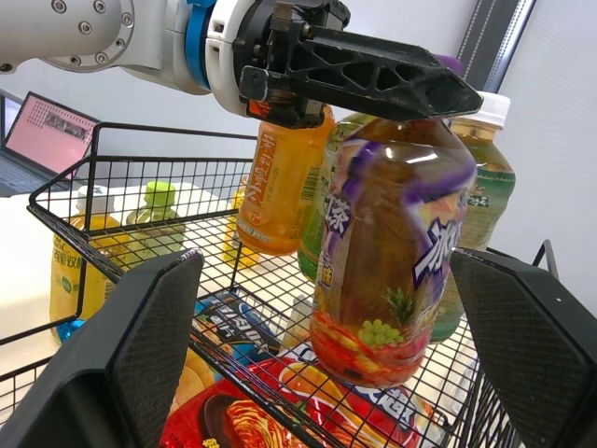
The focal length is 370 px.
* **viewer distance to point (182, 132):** 0.287 m
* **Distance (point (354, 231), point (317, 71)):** 0.066 m
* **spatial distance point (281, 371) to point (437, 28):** 0.703 m
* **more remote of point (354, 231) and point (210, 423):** point (210, 423)
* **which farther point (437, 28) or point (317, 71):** point (437, 28)
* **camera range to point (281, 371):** 0.263 m
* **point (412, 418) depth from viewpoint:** 0.276 m
